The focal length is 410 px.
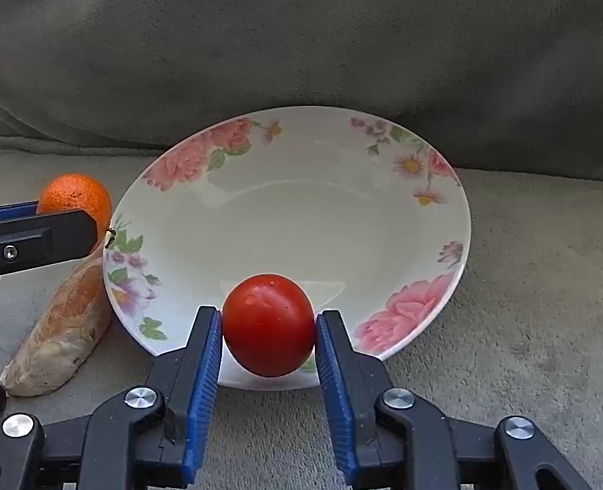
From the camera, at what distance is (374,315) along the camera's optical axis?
16.2 centimetres

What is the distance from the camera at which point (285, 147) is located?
24.4 centimetres

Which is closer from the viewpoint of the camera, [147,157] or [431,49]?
[431,49]

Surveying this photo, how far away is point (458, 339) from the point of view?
170mm

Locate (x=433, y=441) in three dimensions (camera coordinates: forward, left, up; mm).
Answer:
(68, -25, -37)

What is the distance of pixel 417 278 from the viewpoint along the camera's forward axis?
168 mm

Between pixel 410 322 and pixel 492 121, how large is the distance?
0.142m

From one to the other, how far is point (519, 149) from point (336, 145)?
0.383 ft

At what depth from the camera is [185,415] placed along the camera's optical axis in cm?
7.4

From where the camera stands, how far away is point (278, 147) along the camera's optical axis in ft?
0.802

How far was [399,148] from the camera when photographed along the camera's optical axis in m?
0.218

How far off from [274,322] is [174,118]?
201 mm

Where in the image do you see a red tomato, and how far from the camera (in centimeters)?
[269, 324], 11.4 centimeters

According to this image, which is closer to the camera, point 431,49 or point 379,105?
point 431,49

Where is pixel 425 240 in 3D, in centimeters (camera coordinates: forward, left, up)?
(18.1, -5.7, 0.2)

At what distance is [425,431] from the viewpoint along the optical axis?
0.071m

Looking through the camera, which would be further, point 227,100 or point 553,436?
point 227,100

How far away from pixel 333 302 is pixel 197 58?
0.161 m
